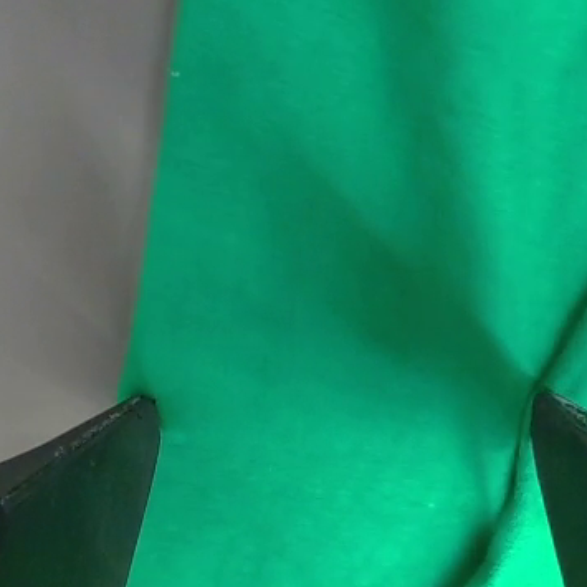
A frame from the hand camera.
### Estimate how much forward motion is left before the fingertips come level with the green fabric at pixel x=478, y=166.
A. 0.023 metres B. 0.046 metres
A.

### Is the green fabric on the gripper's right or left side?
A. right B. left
A.

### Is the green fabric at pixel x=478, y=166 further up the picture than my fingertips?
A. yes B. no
A.

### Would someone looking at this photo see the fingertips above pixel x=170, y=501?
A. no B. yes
B.

